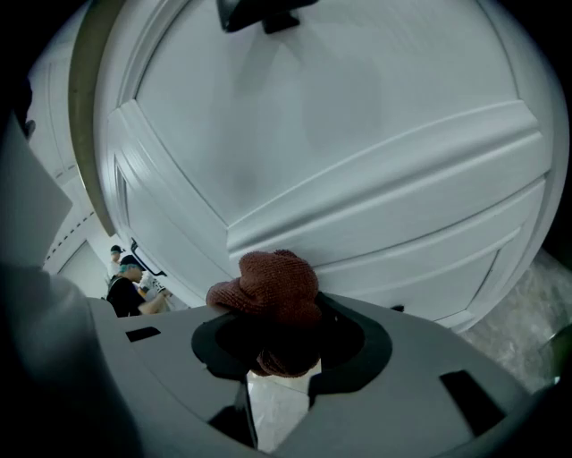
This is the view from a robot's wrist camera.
Any idea how far the spot at 278,304 is from the spot at 264,301 (meters)? Digits only.
=> 0.009
The spot at 256,290: more than 0.05 m from the lens or not?
=> yes
Guess how far the spot at 252,301 is from the lens. Give it in meters. Digits only.
=> 0.074
distance from camera to the spot at 282,301 (meters)? Digits only.
=> 0.078
Camera-to-spot at 278,304 range (meters)? Digits only.
=> 0.077
Range to the spot at 264,301 (meters)? Digits only.
=> 0.074
Report the depth value at the spot at 229,294. Give it in meters. Digits only.
=> 0.076
